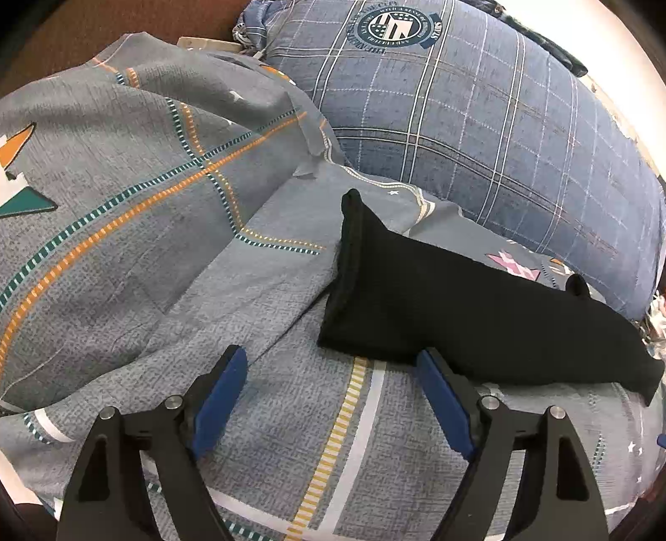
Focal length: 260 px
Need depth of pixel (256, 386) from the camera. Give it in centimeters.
In this image, the depth of pixel (256, 386) is roughly 10.6 centimeters.
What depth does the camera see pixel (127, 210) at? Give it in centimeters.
Along the camera's viewing axis, pixel (127, 210) is 9.7 centimeters out.
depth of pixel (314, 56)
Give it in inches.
Pixel (314, 56) has a depth from the camera of 12.6 inches.
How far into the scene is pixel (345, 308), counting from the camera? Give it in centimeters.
Along the camera's viewing axis, pixel (345, 308) is 13.2 centimeters out.
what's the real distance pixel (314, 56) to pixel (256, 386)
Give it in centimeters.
The 3D distance between pixel (314, 56) and pixel (256, 386) comes to 46.1 centimeters.
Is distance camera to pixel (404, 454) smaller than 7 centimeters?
No
